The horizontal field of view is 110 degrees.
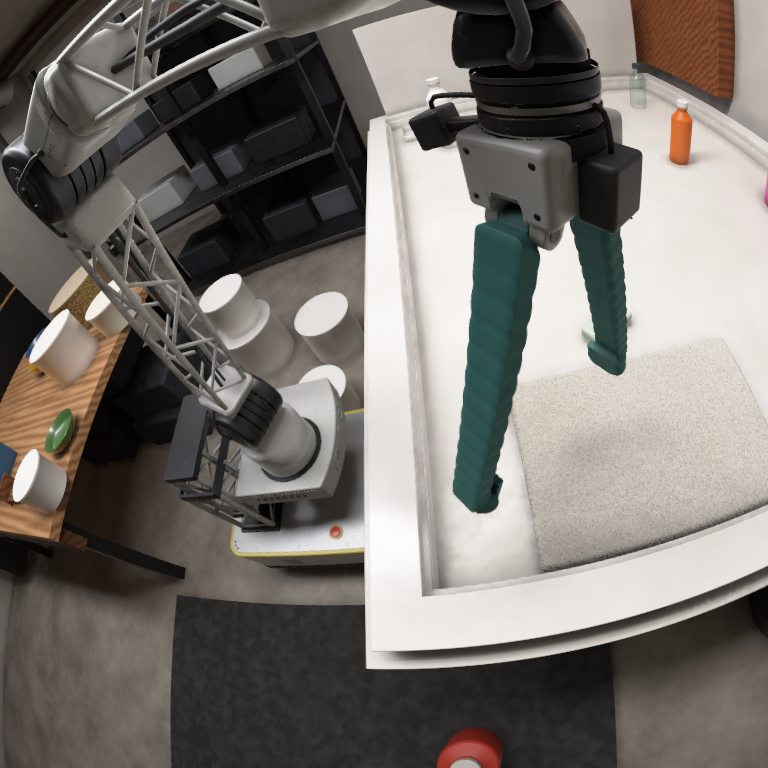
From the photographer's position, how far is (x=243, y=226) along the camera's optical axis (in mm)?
3252

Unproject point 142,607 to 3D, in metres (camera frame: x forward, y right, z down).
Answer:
(1.524, -1.213, 1.122)

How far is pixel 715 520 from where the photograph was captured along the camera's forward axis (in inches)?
15.12

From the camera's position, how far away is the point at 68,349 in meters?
1.347

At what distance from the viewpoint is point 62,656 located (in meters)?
1.453

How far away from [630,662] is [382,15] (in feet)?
14.848

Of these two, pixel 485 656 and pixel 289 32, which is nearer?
pixel 289 32

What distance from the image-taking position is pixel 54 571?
1843 millimetres

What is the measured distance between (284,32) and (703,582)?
61.5cm

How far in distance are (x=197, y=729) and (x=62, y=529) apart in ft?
3.271

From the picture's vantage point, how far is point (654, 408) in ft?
1.651

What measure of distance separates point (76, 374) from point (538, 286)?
1818 mm

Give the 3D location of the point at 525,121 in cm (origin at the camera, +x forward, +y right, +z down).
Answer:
(13.7, 6.0, -11.2)

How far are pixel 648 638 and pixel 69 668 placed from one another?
2892mm

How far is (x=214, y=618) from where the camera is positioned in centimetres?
138.1

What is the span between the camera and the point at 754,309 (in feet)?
1.735

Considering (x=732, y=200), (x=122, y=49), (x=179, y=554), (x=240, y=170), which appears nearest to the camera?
(x=122, y=49)

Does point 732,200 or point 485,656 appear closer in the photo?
point 485,656

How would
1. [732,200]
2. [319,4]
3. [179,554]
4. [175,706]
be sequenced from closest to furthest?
[319,4], [732,200], [175,706], [179,554]

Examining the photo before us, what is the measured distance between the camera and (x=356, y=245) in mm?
2540

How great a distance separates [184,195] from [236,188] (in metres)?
0.647

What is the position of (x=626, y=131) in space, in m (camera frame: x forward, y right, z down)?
(0.992, 0.829, -0.863)
